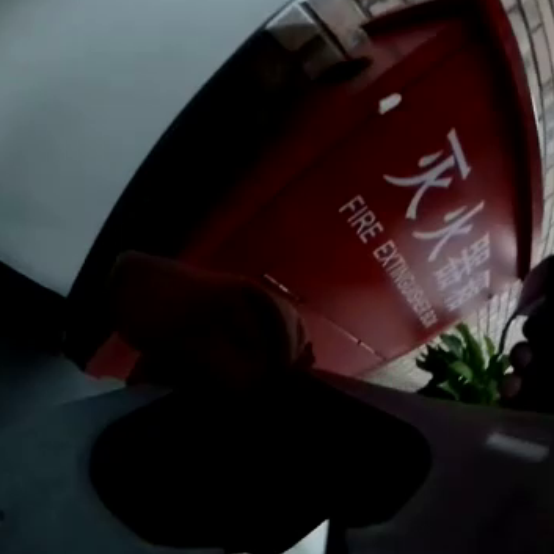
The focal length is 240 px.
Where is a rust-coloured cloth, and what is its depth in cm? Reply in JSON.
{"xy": [201, 314], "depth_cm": 9.1}
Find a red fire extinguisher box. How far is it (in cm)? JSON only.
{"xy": [419, 229], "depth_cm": 16.6}
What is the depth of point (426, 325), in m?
0.258
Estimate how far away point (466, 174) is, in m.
0.137
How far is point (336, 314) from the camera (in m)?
0.227
